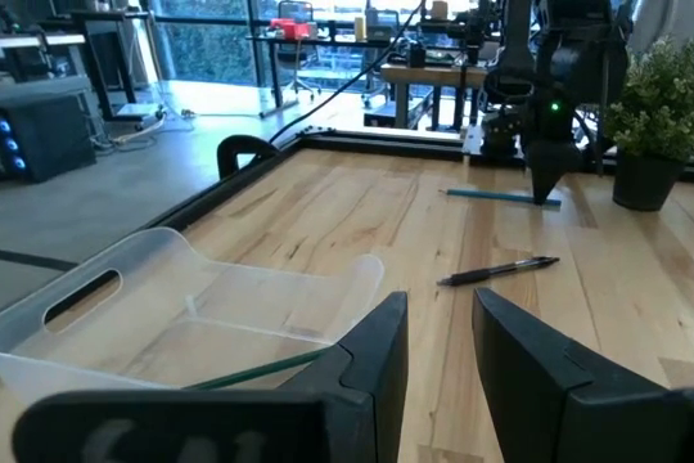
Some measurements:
gripper to the black pen: go left or go right?
A: left
B: right
=> B: right
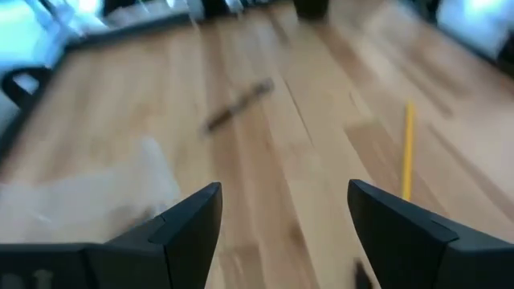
gripper to the yellow pencil: go left or go right?
A: right
B: left
=> A: right
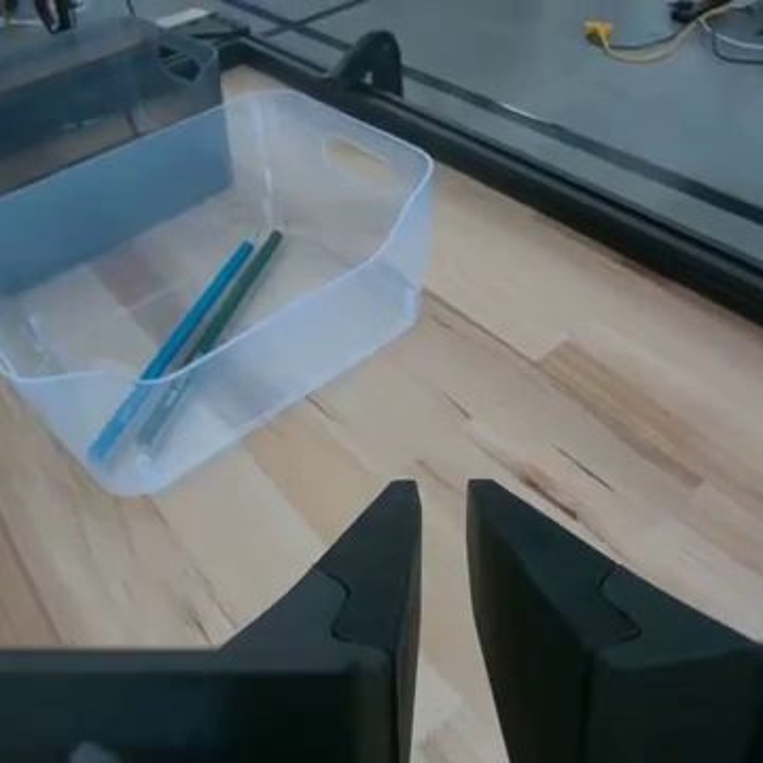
gripper to the green pencil: go left or go right?
A: left
B: right
=> A: left
